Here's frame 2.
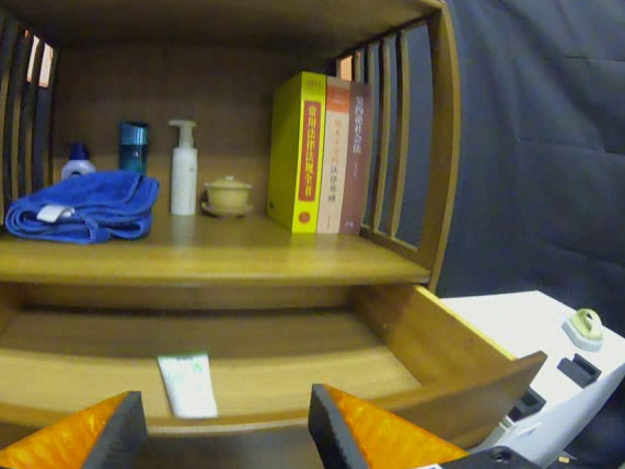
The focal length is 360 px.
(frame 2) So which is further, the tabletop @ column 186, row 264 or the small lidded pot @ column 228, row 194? the small lidded pot
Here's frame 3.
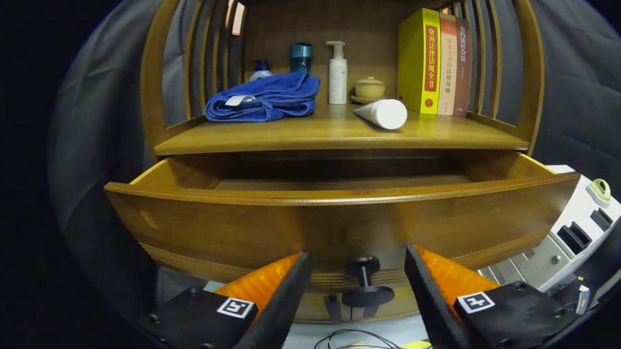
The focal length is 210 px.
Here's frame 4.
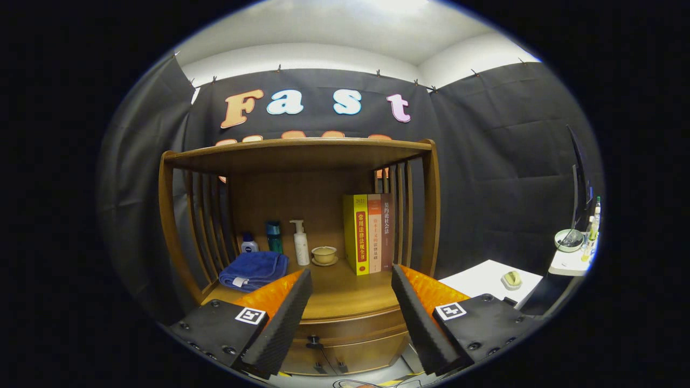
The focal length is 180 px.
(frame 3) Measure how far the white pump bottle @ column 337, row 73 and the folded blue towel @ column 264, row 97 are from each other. 245 millimetres
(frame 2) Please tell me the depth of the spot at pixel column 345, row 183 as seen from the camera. 577 millimetres
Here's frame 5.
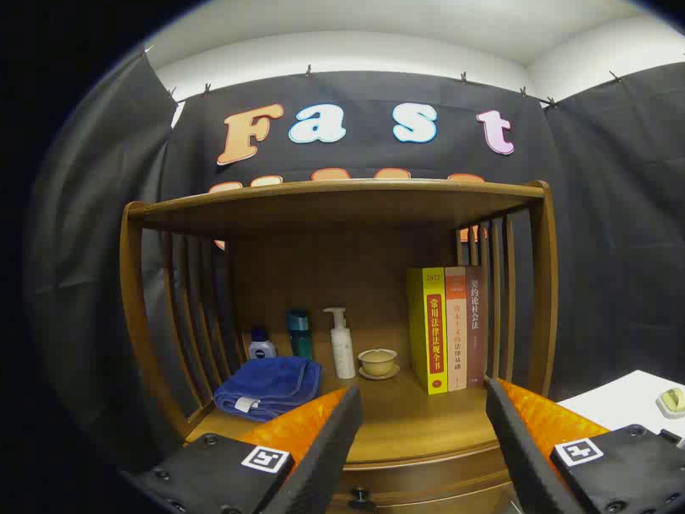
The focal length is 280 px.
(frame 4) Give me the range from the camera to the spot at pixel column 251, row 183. 603 millimetres
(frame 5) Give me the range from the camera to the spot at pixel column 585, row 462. 31 millimetres
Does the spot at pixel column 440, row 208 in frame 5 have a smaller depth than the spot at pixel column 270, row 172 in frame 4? yes
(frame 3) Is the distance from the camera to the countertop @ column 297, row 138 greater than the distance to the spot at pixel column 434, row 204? yes
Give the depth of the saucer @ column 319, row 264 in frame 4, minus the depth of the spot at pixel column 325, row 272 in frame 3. 435 millimetres
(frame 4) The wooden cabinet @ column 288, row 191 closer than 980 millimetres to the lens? yes
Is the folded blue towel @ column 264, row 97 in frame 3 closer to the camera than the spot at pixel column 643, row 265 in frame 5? yes
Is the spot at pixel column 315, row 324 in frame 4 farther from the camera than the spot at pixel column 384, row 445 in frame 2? yes
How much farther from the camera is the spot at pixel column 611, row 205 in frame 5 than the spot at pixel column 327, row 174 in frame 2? 278 millimetres
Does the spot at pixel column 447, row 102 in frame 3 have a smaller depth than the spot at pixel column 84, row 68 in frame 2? yes
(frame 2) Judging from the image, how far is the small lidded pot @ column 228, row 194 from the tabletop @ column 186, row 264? 274 millimetres
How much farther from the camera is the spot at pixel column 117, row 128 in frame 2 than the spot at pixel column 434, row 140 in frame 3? 389 millimetres
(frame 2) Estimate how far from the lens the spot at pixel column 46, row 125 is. 525 millimetres
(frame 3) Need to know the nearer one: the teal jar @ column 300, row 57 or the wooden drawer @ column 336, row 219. the wooden drawer
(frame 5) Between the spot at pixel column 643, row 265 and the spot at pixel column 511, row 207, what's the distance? 1124 millimetres
